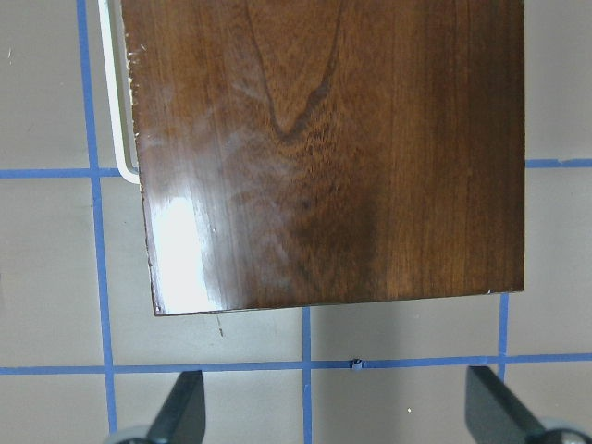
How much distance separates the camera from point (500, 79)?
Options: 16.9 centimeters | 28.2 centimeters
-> 28.2 centimeters
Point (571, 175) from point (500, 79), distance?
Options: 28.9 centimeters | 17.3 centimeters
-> 28.9 centimeters
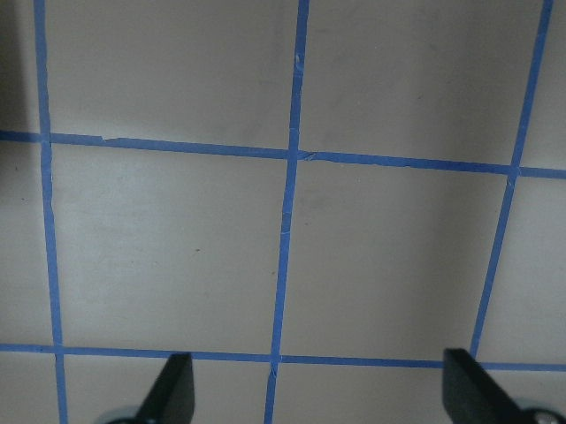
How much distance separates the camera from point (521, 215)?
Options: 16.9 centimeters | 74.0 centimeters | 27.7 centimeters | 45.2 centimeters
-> 45.2 centimeters
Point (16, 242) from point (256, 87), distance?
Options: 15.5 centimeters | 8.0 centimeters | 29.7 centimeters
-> 29.7 centimeters
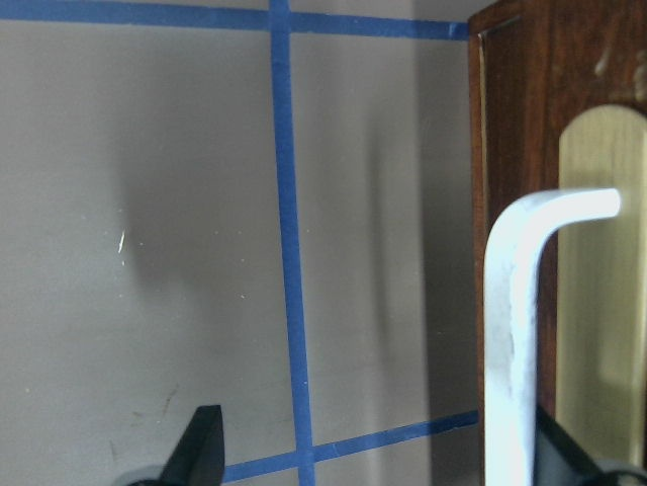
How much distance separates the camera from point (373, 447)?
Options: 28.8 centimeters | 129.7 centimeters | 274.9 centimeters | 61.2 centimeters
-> 28.8 centimeters
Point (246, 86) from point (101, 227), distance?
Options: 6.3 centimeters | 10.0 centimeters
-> 10.0 centimeters
